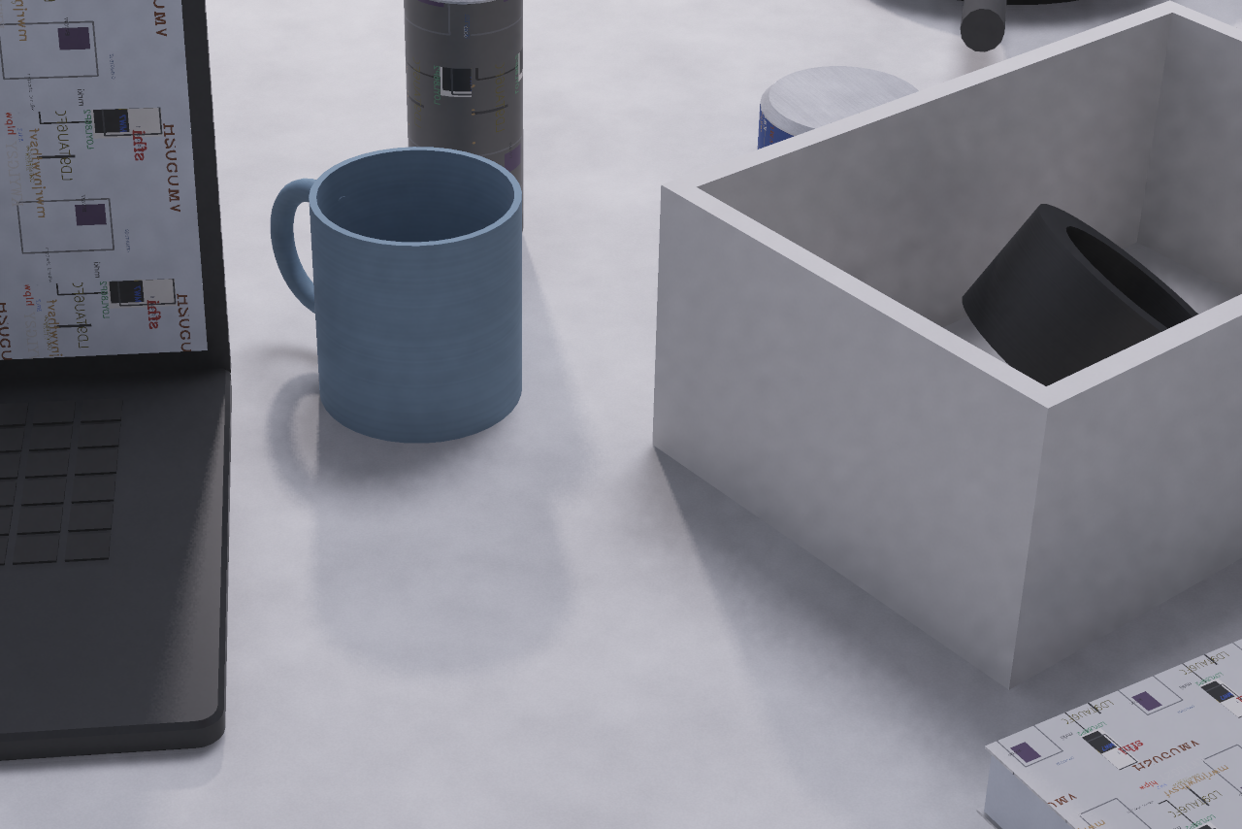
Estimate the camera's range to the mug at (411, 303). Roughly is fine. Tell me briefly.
About 955 mm from the camera.

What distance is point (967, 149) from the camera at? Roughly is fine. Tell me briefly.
Depth: 1028 mm.

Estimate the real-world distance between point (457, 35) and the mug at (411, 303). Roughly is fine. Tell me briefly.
Approximately 158 mm.

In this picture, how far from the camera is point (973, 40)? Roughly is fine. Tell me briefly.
Somewhere near 1196 mm.

